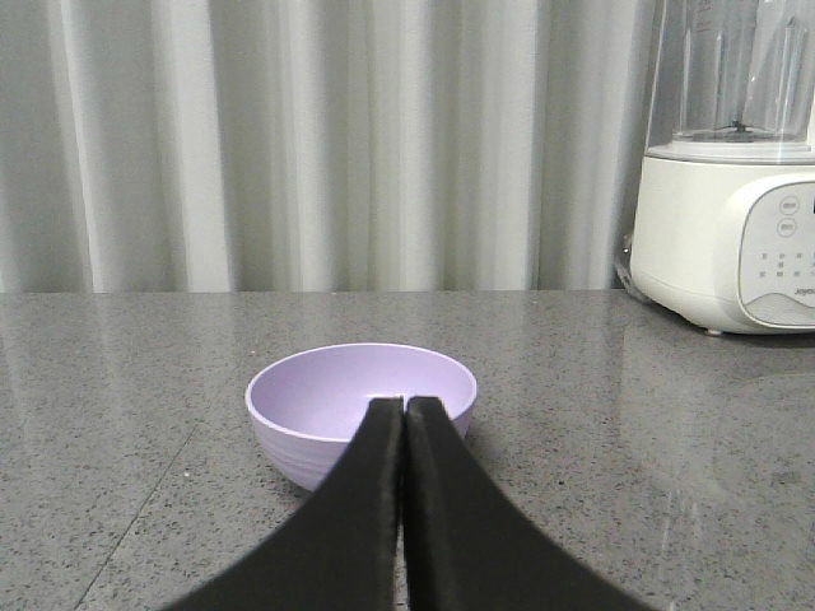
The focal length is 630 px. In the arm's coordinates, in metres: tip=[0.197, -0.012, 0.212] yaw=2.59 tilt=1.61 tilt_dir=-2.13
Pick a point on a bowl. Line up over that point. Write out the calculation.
Bowl: pixel (307, 401)
Spot straight below the gripper: below the picture
Gap right in the picture ≈ -0.062 m
Gap up in the picture ≈ 0.255 m
Picture right, in the arm's axes = (cos(yaw), sin(yaw)) = (cos(2.59), sin(2.59)) = (-0.852, 0.524)
Picture up, in the arm's axes = (-sin(yaw), cos(yaw)) = (-0.524, -0.852)
Move = gap right × picture right + gap up × picture up = -0.062 × (-0.852, 0.524) + 0.255 × (-0.524, -0.852) = (-0.081, -0.250) m
Target = tip + move = (0.197, -0.012) + (-0.081, -0.250) = (0.116, -0.262) m
Length of the move = √((-0.081)² + (-0.250)²) = 0.263 m
Lined up before moving (within 0.02 m)? 0.263 ≥ 0.02, so no
